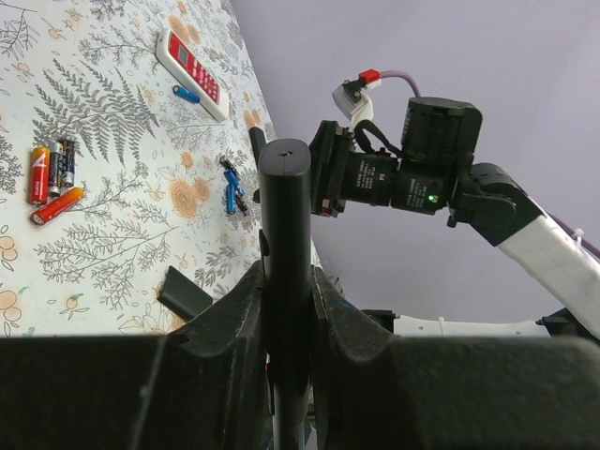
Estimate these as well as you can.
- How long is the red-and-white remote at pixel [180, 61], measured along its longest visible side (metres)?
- 0.132 m.
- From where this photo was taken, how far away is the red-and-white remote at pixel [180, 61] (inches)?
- 18.0 in.
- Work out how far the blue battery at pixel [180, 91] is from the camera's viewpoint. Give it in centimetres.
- 45.8 cm.
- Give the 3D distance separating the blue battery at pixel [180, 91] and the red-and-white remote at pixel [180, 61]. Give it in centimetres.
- 3.8 cm.
